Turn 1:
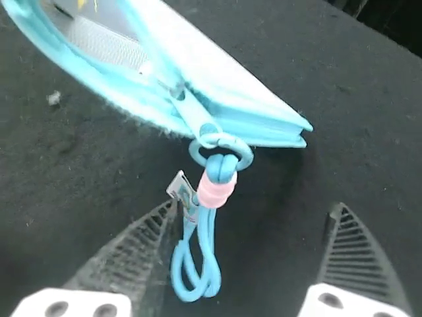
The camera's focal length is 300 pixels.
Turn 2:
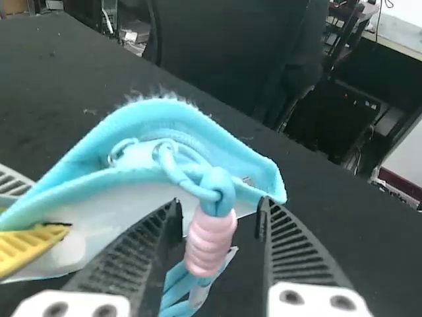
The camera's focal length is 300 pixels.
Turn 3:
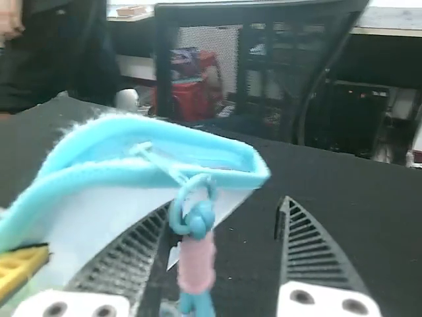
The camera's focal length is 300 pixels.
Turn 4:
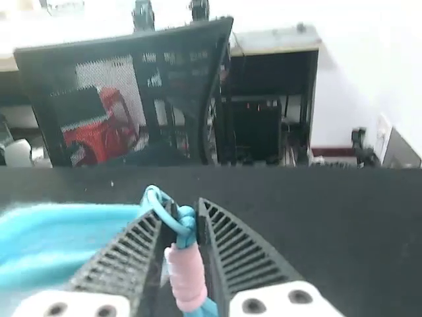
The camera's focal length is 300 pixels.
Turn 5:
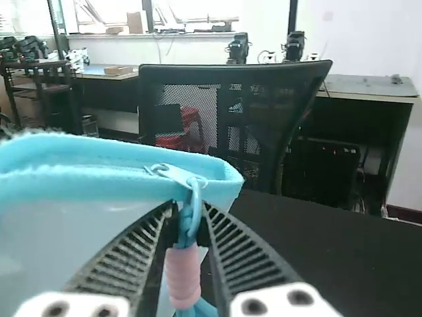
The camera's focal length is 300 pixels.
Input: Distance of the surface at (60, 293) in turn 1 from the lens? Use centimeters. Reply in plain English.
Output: Its depth is about 7.5 centimeters.
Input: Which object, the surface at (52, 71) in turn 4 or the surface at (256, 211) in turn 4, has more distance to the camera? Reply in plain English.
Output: The more distant is the surface at (52, 71) in turn 4.
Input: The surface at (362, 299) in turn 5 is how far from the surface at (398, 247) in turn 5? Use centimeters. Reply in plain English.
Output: Estimated: 10.1 centimeters.
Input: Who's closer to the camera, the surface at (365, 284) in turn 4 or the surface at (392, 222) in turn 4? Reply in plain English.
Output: The surface at (365, 284) in turn 4 is nearer the lens.
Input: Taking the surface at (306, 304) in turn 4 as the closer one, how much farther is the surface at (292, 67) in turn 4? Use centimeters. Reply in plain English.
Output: About 128.7 centimeters further away.
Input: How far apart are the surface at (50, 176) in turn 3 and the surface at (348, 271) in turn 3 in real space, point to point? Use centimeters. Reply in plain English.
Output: That's roughly 10.5 centimeters.
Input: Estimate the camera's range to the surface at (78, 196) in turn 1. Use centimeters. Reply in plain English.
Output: 22.6 centimeters.
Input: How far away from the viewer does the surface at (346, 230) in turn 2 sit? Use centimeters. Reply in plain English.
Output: The surface at (346, 230) in turn 2 sits about 35.7 centimeters away.
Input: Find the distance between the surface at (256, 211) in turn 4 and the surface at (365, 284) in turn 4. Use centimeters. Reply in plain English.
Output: Around 13.3 centimeters.
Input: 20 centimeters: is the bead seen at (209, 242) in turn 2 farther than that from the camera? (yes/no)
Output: No.
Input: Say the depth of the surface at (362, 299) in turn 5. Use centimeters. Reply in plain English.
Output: Looks like 29.5 centimeters.
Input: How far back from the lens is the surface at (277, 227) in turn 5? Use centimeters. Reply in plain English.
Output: Maybe 39.3 centimeters.
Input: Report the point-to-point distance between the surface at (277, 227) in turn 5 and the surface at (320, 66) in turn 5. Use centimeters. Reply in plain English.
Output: 39.7 centimeters or so.
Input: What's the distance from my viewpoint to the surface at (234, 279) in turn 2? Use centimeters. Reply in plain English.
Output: About 28.6 centimeters from the camera.
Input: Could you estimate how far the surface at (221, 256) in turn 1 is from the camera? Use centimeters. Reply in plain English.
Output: Approximately 22.2 centimeters.
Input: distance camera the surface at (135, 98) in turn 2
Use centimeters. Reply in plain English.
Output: Estimated at 45.1 centimeters.
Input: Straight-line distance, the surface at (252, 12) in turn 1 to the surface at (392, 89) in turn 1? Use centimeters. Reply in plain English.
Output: Somewhere around 17.6 centimeters.
